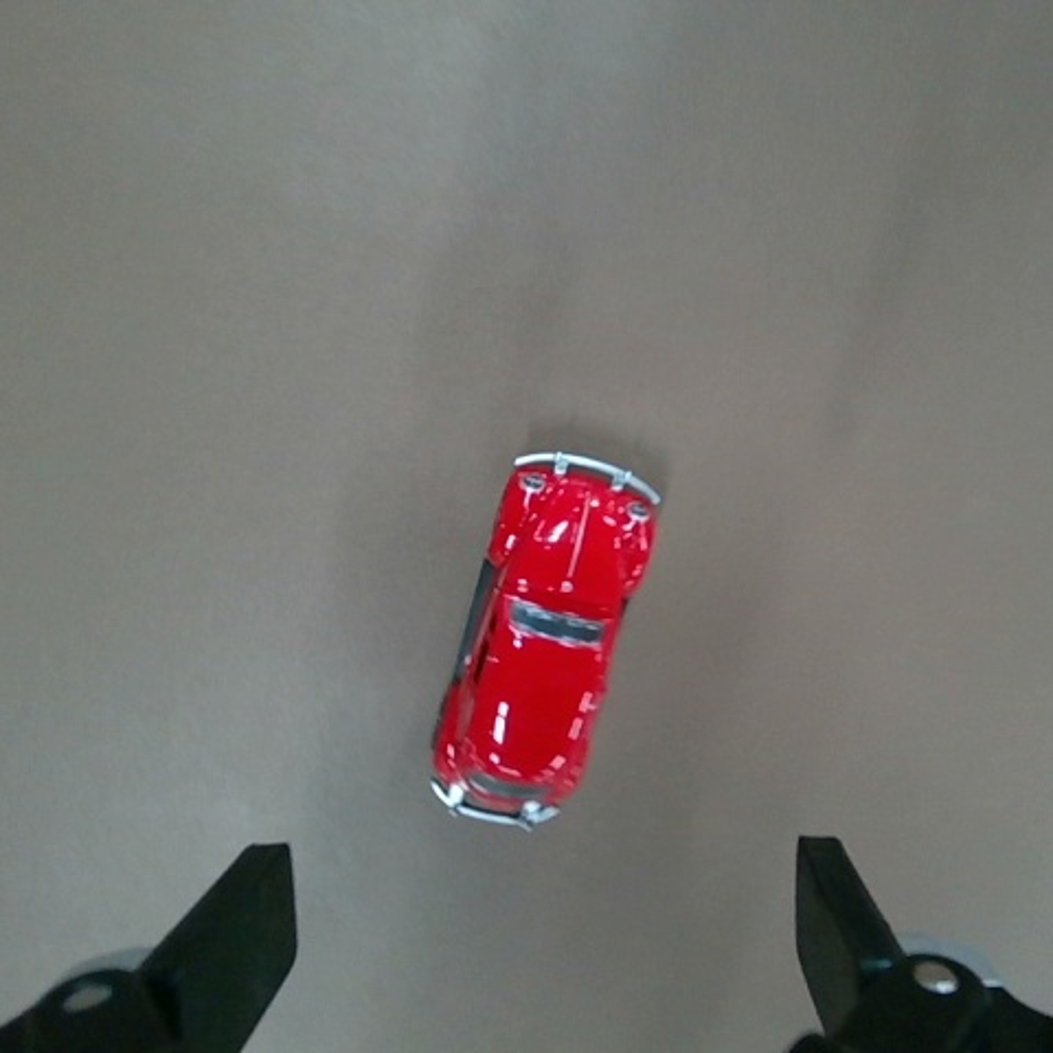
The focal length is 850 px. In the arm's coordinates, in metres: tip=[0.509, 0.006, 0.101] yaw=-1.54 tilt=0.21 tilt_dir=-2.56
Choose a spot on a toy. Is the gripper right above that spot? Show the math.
Toy: pixel (545, 641)
Spot straight below the gripper: (535, 687)
Gap right in the picture: about 0.003 m
Gap up in the picture: about 0.013 m
Picture right, in the arm's axes = (cos(yaw), sin(yaw)) = (cos(-1.54), sin(-1.54)) = (0.031, -1.000)
Picture up, in the arm's axes = (-sin(yaw), cos(yaw)) = (1.000, 0.031)
Move = gap right * picture right + gap up * picture up = 0.003 * (0.031, -1.000) + 0.013 * (1.000, 0.031) = (0.013, -0.003) m
New position = tip + move = (0.509, 0.006) + (0.013, -0.003) = (0.522, 0.003) m
Length of the move = sqrt(0.013^2 + (-0.003)^2) = 0.013 m
Lined up (within 0.02 m)? 0.013 < 0.02, so yes
